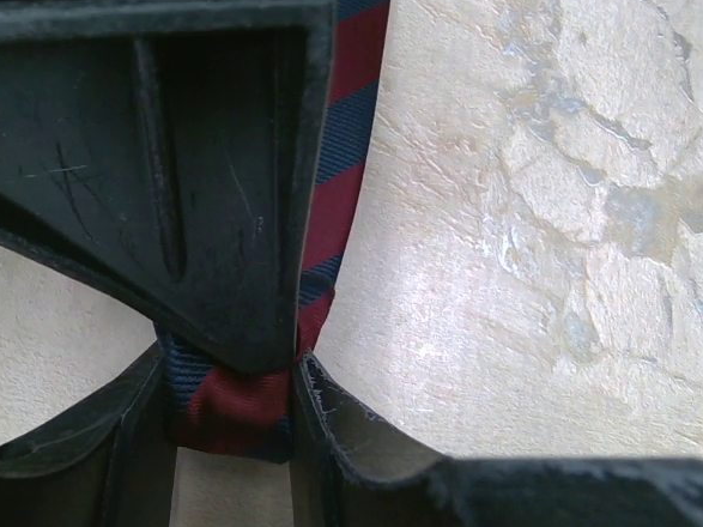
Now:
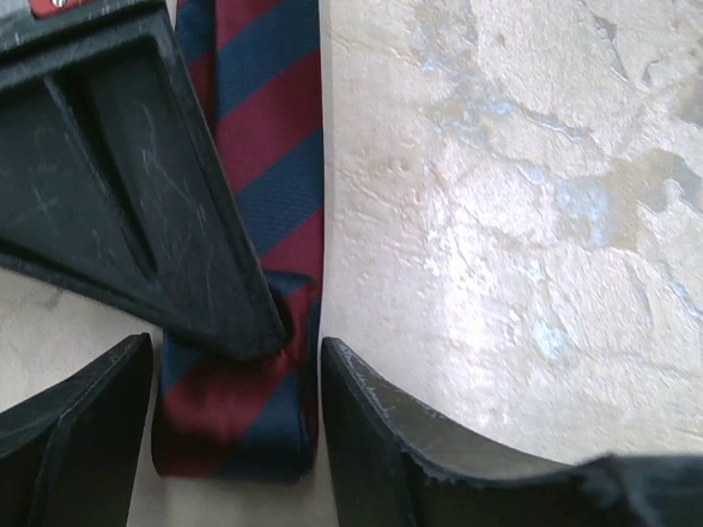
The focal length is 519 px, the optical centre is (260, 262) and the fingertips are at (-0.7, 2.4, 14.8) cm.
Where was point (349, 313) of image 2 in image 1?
[399, 278]
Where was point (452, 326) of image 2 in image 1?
[492, 307]
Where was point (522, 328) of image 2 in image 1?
[556, 319]
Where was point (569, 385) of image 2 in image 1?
[589, 378]
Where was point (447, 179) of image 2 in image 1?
[510, 166]
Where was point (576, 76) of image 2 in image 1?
[646, 88]
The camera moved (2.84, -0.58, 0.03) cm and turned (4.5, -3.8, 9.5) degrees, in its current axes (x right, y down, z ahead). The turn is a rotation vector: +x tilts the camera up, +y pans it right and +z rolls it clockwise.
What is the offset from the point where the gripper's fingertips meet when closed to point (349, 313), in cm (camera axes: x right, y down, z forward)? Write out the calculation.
Same point in image 1: (399, 278)
Lens distortion: small
With the camera's turn undone = (399, 278) rotated by (-4.5, 3.8, -9.5) degrees = (441, 293)
Shift in x = 441 - 349 = 92 px
Pixels from centre = 441 - 260 = 181 px
Depth = (focal length * move right - pixels from centre * move ahead) / shift = (519 * 2.84 - 181 * 0.03) / 92 = (1473.96 - 5.43) / 92 = 1468.53 / 92 = 16.0 cm
Right of the camera = (x - centre x) * depth / focal length = (349 - 260) * 16.0 / 519 = 2.7 cm
Down from the camera = (y - centre y) * depth / focal length = (313 - 262) * 16.0 / 519 = 1.6 cm
Offset = (right, down, depth) - fingertips = (2.7, 1.6, 16.0) - (-0.7, 2.4, 14.8) = (3.4, -0.8, 1.2) cm
If I closed now, would that point be between the fingertips? maybe
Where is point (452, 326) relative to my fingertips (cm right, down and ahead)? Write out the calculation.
Same point in image 1: (492, 307)
Lens distortion: small
With the camera's turn undone = (492, 307) rotated by (-4.5, 3.8, -9.5) degrees = (544, 307)
Shift in x = 544 - 452 = 92 px
Pixels from centre = 544 - 260 = 284 px
Depth = (focal length * move right - pixels from centre * move ahead) / shift = (519 * 2.84 - 284 * 0.03) / 92 = (1473.96 - 8.52) / 92 = 1465.44 / 92 = 15.9 cm
Right of the camera = (x - centre x) * depth / focal length = (452 - 260) * 15.9 / 519 = 5.9 cm
Down from the camera = (y - centre y) * depth / focal length = (326 - 262) * 15.9 / 519 = 2.0 cm
Offset = (right, down, depth) - fingertips = (5.9, 2.0, 15.9) - (-0.7, 2.4, 14.8) = (6.6, -0.4, 1.1) cm
If I closed now, would that point be between the fingertips? no
